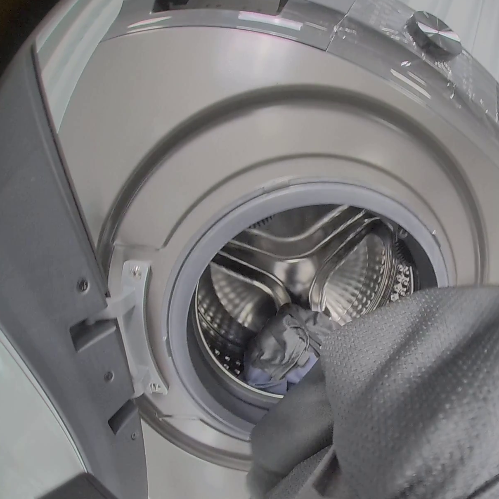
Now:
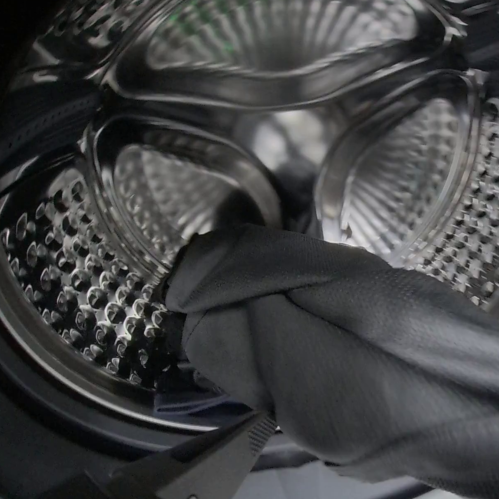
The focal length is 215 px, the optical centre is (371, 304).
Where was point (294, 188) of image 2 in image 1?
[293, 293]
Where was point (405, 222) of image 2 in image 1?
[352, 304]
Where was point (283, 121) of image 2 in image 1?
[287, 263]
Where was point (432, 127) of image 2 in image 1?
[361, 253]
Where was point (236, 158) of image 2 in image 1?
[264, 278]
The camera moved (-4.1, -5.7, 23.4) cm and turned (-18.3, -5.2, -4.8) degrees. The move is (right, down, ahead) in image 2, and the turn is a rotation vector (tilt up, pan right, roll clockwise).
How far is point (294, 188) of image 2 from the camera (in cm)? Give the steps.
Same point in image 1: (293, 293)
Lens distortion: too large to triangulate
Depth by eye ~ 20.5 cm
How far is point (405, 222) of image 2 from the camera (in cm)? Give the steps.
Same point in image 1: (352, 304)
Lens distortion: small
Corrected for the turn = (352, 304) rotated by (18.3, 5.2, 4.8) degrees = (374, 232)
Disparity in x = 374 - 405 = -31 px
Pixels from centre = 374 - 371 = 3 px
Depth = (focal length * move right - pixels from centre * move ahead) / disparity = (215 * (-4.1) - 3 * 23.4) / (-31) = (-881.5 - 70.2) / (-31) = -951.7 / (-31) = 30.7 cm
